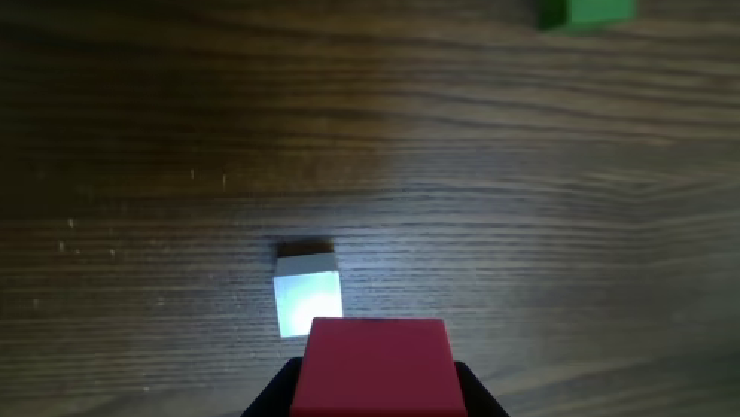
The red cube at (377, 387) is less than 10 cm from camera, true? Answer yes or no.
yes

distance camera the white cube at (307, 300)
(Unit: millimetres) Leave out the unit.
190

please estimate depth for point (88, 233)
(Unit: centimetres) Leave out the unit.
20.2

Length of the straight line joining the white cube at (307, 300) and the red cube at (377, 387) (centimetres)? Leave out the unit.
11.4

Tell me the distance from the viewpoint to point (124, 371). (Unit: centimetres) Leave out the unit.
21.5

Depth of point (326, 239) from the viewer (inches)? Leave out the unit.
8.5

